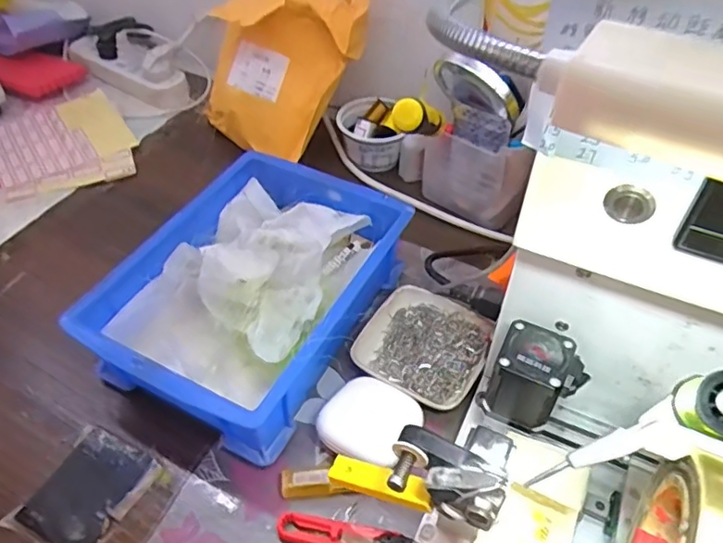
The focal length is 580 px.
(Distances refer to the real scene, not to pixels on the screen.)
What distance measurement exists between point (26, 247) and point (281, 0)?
36.0 centimetres

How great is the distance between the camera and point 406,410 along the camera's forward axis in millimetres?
427

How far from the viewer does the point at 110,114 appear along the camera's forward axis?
76.1 cm

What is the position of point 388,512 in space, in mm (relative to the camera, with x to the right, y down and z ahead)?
(19, 167, 401)

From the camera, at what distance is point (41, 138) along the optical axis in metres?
0.69

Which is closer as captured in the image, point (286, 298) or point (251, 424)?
point (251, 424)

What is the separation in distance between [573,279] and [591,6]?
0.17m

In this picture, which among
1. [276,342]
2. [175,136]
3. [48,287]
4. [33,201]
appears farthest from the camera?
[175,136]

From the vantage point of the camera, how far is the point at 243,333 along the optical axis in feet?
1.49

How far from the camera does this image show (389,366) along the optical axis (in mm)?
473

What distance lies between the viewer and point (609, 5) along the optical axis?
20.7cm

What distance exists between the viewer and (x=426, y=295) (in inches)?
19.85

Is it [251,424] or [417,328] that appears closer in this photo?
[251,424]

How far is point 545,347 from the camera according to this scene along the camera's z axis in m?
0.36

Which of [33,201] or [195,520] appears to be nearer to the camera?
[195,520]

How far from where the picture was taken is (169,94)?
74.0 centimetres

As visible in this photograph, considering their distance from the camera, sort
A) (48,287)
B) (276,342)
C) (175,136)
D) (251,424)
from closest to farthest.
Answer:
(251,424)
(276,342)
(48,287)
(175,136)

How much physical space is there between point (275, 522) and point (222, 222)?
0.862 feet

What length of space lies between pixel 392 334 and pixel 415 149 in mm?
219

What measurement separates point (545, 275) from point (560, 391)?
0.07 metres

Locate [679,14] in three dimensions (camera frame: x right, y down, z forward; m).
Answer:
(0.109, -0.088, 0.199)

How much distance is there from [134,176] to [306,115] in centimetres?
21.3

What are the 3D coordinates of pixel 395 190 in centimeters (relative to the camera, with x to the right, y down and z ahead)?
(3.8, -9.0, 64.9)
